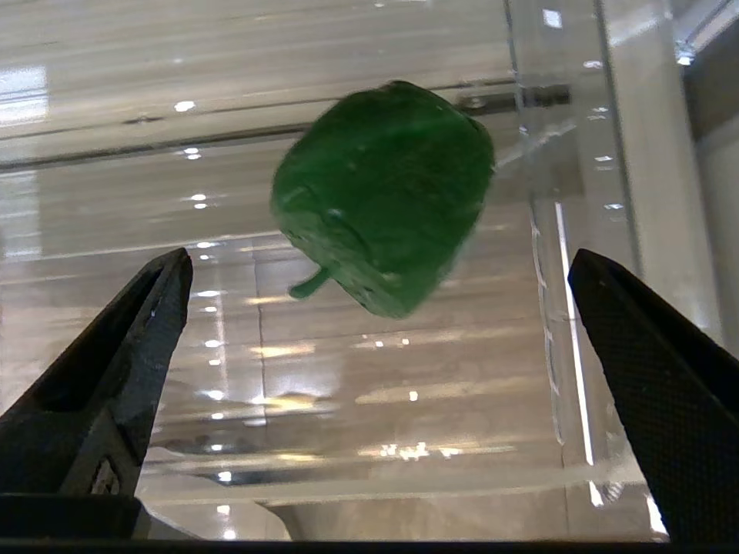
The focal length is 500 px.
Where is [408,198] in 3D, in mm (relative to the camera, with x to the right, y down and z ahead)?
(12, -25, 159)

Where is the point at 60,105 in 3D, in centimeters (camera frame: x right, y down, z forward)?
(-17.3, -9.6, 27.0)

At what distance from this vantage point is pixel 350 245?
157 mm

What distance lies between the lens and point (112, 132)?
282 millimetres

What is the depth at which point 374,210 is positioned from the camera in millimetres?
157

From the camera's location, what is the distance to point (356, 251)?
15.7 cm

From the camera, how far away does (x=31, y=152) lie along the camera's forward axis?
0.288 m

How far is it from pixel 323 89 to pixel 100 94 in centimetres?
12.3

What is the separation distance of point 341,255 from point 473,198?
49mm

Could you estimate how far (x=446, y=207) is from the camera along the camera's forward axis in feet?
0.536

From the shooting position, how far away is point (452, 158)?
0.542 feet

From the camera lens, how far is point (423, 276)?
163 millimetres

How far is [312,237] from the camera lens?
0.162m

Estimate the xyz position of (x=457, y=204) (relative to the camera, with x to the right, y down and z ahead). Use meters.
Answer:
(0.029, -0.024, 0.165)
